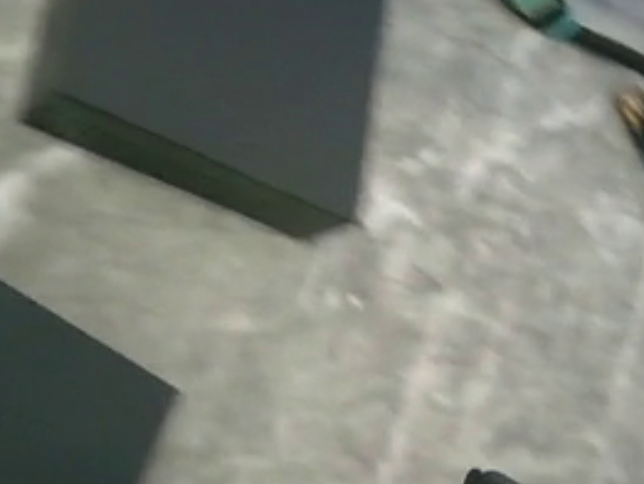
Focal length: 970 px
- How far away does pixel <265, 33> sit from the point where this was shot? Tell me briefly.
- By my estimate, pixel <265, 33> is 281 millimetres from the camera.
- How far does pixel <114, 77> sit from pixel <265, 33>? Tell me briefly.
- distance from pixel <265, 33> to pixel <114, 77> is roughly 53 millimetres
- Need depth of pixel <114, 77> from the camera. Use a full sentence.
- From where the picture was taken, pixel <114, 77> is about 245 millimetres away.
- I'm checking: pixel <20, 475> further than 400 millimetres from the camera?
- No.
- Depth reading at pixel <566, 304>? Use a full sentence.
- In this image, the depth of pixel <566, 304> is roughly 389 millimetres.
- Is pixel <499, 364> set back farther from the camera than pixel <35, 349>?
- Yes.
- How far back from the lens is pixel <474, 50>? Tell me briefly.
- In camera coordinates, pixel <474, 50> has a depth of 381 millimetres.
